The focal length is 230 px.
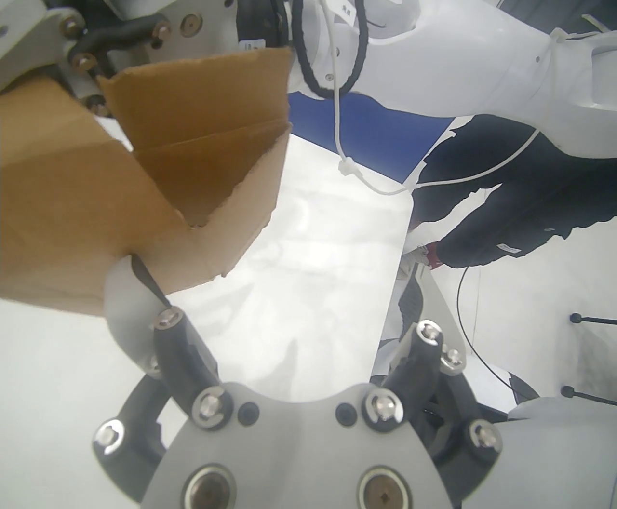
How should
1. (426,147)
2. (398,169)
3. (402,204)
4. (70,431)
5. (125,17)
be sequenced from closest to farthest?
(125,17) < (70,431) < (402,204) < (426,147) < (398,169)

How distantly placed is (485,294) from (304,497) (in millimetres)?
1631

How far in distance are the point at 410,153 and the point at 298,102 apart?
31.4cm

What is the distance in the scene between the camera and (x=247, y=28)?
119mm

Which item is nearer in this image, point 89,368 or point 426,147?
point 89,368

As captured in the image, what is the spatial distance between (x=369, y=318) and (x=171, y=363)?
1.163 feet

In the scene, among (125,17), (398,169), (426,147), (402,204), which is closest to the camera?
(125,17)

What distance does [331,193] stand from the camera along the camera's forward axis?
47.5 centimetres

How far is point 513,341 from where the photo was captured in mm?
1173

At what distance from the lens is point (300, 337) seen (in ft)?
1.14

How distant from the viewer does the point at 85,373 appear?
283 mm

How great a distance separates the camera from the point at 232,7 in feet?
0.34

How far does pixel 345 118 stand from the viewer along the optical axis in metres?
0.57

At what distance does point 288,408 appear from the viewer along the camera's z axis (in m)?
0.06

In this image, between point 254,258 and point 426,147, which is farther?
point 426,147

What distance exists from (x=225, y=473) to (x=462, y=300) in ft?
4.96

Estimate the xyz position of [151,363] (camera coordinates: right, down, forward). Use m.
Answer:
(-0.048, 0.036, 0.073)

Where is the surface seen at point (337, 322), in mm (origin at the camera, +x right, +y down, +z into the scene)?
(60, 108, 367)

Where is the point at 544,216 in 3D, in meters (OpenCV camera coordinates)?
(0.630, -0.097, 0.553)

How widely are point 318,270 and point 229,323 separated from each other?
0.17 meters

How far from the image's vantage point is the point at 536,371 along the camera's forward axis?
1.12m

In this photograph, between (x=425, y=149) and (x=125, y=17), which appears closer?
(x=125, y=17)

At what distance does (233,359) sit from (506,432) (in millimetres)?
358
